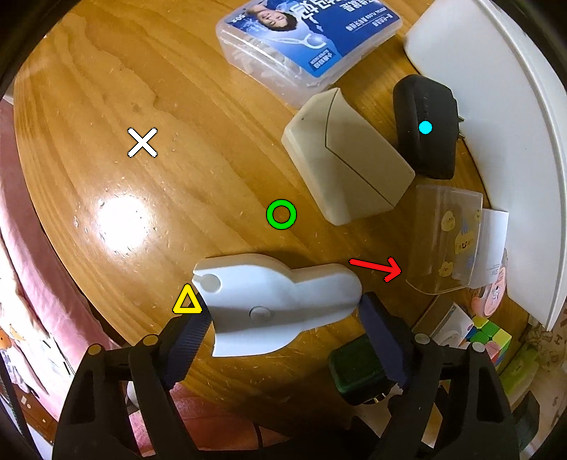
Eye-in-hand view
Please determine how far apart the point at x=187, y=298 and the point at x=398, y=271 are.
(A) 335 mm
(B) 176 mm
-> A
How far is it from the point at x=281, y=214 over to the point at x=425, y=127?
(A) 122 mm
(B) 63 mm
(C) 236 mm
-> C
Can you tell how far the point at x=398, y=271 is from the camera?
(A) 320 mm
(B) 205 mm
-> A
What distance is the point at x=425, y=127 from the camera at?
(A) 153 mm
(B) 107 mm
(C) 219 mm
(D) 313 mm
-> C
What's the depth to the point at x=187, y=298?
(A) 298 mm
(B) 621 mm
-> A
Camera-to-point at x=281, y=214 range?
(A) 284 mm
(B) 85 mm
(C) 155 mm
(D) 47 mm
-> A
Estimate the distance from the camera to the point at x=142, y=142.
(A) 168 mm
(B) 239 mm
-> B
